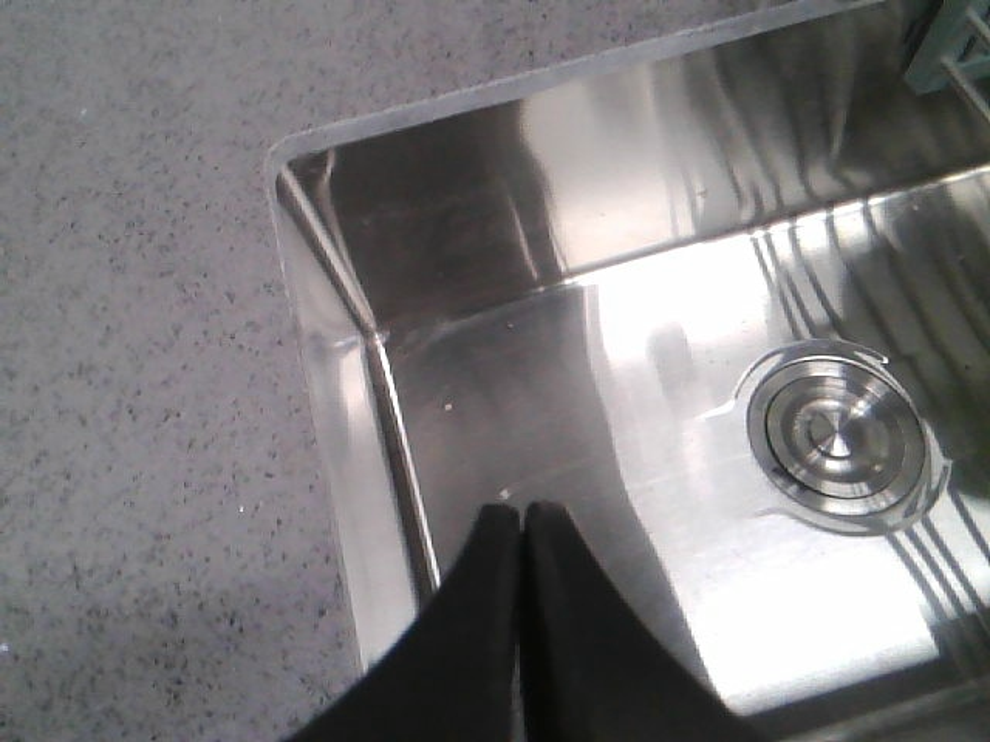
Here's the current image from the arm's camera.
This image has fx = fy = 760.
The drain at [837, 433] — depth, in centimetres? 49.7 cm
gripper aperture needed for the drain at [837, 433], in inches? 4.2 in
